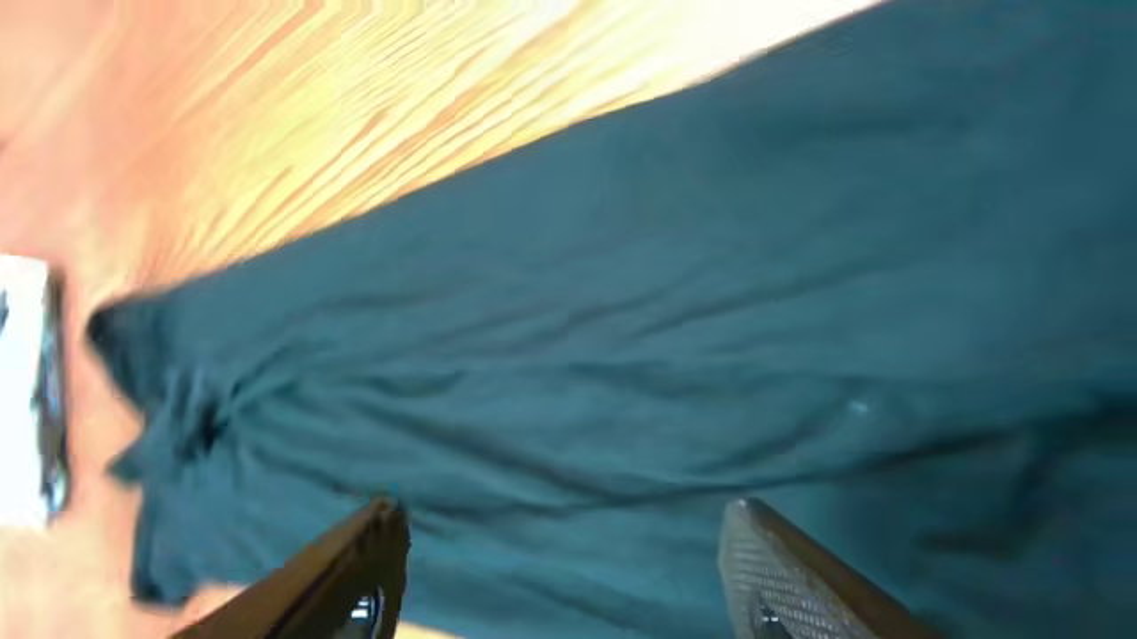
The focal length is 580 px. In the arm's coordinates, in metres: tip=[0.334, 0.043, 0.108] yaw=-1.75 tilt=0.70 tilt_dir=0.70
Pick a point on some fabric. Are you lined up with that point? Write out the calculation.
Fabric: pixel (771, 295)
Where the gripper would land if lowered vertically: (756, 420)
Offset right in the image ≈ 0.004 m
Offset up in the image ≈ 0.042 m
Image right, in the arm's axes = (cos(yaw), sin(yaw)) = (cos(-1.75), sin(-1.75)) = (-0.178, -0.984)
Image up, in the arm's axes = (-sin(yaw), cos(yaw)) = (0.984, -0.178)
Move = offset right × image right + offset up × image up = 0.004 × (-0.178, -0.984) + 0.042 × (0.984, -0.178) = (0.041, -0.011) m
Target = tip + move = (0.334, 0.043) + (0.041, -0.011) = (0.375, 0.032) m
Length of the move = √(0.041² + (-0.011)²) = 0.042 m
Lined up (within 0.02 m)? 0.042 ≥ 0.02, so no
